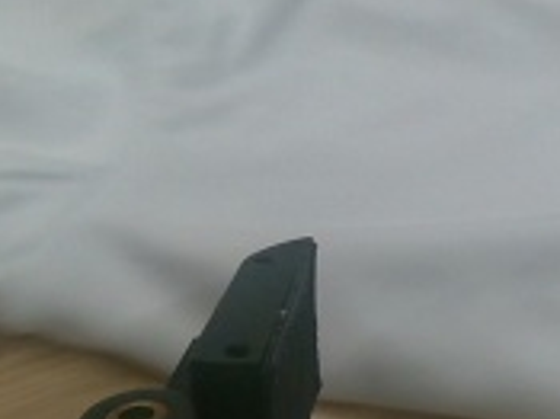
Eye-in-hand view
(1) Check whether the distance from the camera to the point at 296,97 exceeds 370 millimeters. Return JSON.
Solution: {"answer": false}
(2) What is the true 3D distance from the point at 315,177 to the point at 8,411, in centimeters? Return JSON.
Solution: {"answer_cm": 7.9}
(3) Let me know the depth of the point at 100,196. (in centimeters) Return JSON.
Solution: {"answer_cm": 15.3}
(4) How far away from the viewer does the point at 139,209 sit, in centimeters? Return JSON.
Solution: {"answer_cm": 15.0}
